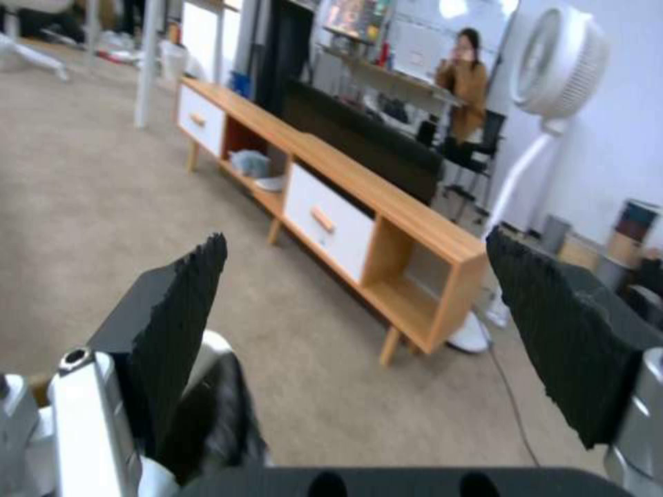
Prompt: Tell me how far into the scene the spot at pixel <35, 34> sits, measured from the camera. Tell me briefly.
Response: The camera is 2.80 m from the spot at pixel <35, 34>.

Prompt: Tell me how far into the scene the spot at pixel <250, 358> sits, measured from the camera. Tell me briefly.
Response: The camera is 1.02 m from the spot at pixel <250, 358>.

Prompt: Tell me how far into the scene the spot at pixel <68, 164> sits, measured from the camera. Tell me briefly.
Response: The camera is 1.58 m from the spot at pixel <68, 164>.

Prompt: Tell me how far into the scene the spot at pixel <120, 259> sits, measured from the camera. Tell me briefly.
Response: The camera is 1.18 m from the spot at pixel <120, 259>.

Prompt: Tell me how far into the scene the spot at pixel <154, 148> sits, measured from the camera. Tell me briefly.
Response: The camera is 2.08 m from the spot at pixel <154, 148>.

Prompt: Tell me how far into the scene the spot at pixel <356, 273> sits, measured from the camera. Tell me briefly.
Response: The camera is 1.23 m from the spot at pixel <356, 273>.

